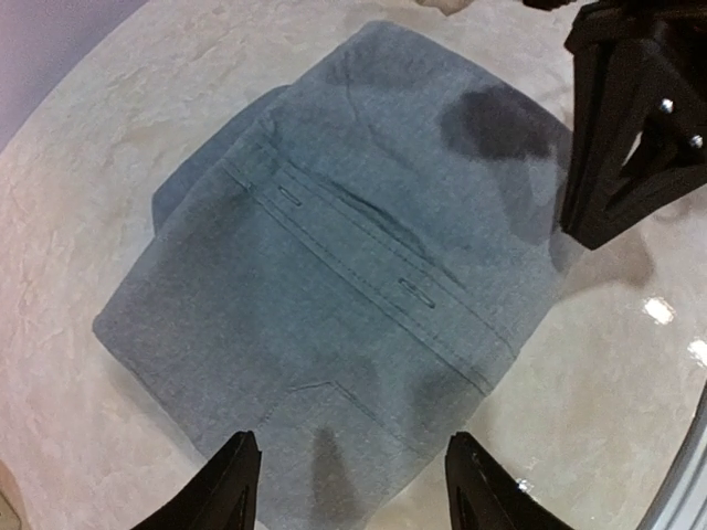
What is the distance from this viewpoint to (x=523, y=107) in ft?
0.59

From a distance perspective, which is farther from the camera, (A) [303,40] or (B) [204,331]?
(A) [303,40]

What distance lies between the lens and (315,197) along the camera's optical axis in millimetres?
194

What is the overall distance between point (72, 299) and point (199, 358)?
156 millimetres

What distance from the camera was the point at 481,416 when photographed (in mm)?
195

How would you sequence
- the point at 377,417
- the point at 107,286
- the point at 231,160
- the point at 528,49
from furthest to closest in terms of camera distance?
the point at 528,49 > the point at 107,286 > the point at 231,160 > the point at 377,417

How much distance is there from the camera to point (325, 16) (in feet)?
1.01

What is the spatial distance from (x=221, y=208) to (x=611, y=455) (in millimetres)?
282

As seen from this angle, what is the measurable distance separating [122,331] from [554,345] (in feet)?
0.82

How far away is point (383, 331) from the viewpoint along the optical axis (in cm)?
16.3

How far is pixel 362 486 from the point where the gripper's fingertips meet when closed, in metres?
0.07

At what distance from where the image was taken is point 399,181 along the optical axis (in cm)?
18.5

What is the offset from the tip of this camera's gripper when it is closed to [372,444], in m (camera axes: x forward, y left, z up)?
(0.058, -0.009, -0.028)

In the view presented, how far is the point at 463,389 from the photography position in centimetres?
15.3

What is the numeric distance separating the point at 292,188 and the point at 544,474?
0.732 ft

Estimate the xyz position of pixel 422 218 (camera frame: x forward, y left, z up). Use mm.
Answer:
(177, -34, 20)

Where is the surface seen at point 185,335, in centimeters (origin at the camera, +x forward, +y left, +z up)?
(17.9, 8.6, -3.9)

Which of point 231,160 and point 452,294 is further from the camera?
point 231,160

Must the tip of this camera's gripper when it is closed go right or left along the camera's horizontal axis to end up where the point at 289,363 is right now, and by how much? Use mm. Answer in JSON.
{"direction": "left", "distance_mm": 28}

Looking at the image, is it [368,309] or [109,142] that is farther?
[109,142]

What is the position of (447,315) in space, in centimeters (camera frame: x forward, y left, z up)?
(16.0, -4.2, -2.5)

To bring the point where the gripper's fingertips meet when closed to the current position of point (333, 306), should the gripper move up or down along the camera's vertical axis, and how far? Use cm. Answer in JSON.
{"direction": "up", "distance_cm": 3.1}

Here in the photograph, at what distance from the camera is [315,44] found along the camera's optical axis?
29.5 centimetres

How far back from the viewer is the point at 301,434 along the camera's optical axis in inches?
6.12

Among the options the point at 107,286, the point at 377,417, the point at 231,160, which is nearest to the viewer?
the point at 377,417

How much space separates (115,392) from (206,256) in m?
0.13
